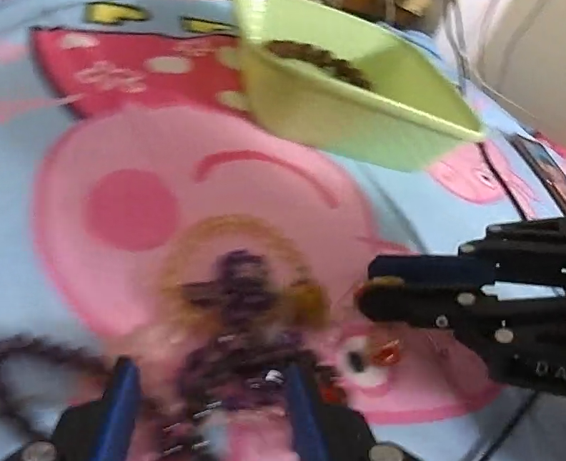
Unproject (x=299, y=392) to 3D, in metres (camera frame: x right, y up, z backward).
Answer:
(0.005, -0.039, -0.101)

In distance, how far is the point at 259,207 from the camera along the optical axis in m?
0.212

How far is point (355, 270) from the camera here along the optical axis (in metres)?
0.208

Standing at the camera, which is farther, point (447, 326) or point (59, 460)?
point (447, 326)

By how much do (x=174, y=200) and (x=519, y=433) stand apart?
20.5 cm

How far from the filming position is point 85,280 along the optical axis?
0.492 ft

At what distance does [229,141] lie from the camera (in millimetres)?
239

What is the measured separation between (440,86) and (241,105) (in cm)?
16.5

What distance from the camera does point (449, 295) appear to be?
17.0 cm

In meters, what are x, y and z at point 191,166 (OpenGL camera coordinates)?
(-0.044, 0.032, -0.214)

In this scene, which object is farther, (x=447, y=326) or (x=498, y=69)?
(x=498, y=69)

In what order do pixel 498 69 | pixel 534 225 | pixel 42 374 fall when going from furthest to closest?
pixel 498 69, pixel 534 225, pixel 42 374

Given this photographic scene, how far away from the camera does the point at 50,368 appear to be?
123 millimetres

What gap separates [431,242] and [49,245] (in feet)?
0.664

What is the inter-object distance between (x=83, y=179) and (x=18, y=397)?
0.339 feet

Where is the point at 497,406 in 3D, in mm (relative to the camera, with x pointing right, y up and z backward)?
(111, -83, -189)

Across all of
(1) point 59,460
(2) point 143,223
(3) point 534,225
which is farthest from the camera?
(3) point 534,225

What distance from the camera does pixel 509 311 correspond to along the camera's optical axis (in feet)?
0.473

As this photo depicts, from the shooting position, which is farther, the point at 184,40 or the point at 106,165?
the point at 184,40

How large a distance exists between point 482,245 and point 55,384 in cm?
19.2

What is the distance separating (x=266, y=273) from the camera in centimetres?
18.6

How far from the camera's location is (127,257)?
0.164 m
